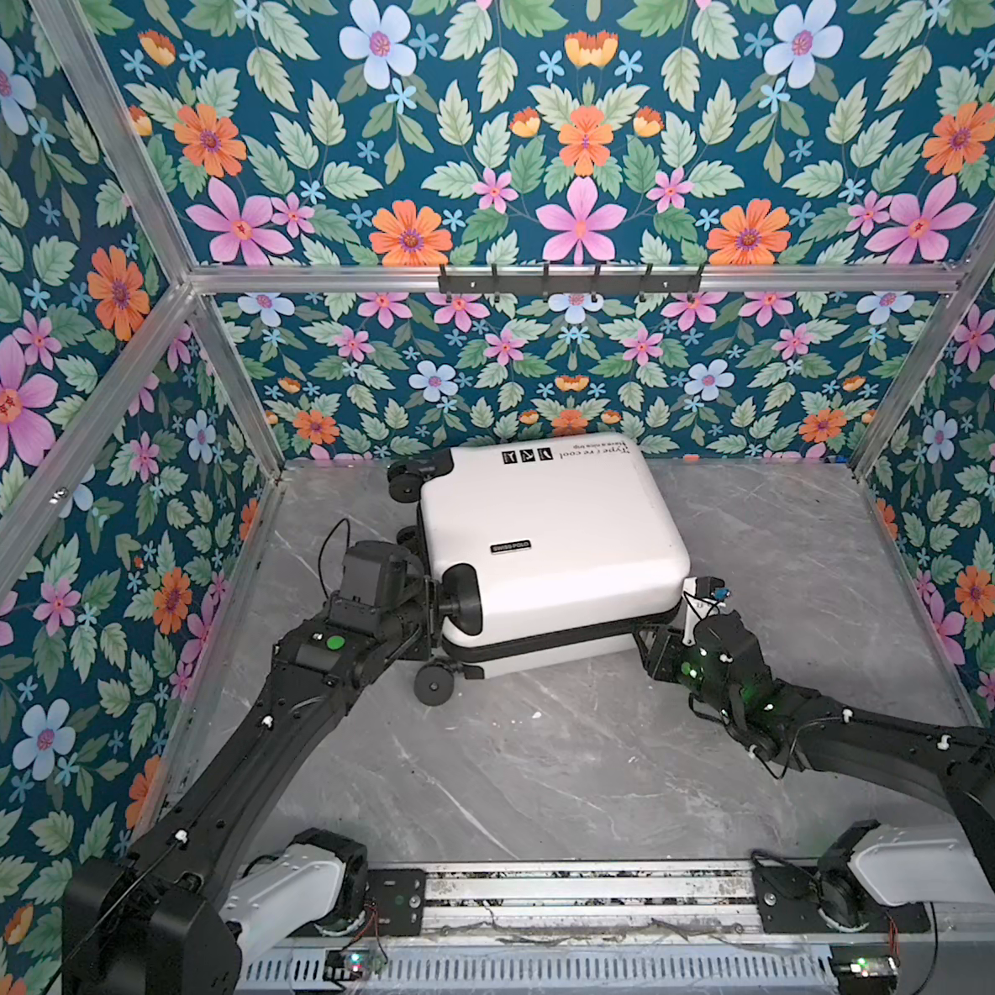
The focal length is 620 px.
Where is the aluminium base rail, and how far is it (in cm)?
(518, 902), 76.1 cm
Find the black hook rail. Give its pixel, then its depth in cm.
(493, 283), 93.3 cm
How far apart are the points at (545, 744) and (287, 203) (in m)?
0.847
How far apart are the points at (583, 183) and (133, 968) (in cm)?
94.1
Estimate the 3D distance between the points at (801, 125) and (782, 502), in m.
0.616
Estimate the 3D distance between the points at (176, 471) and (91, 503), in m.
0.188
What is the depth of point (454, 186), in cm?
85.2
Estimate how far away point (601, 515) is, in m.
0.875
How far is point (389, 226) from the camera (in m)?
0.894
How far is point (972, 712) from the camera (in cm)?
95.5
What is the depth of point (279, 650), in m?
0.550
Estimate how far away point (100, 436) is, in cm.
74.2
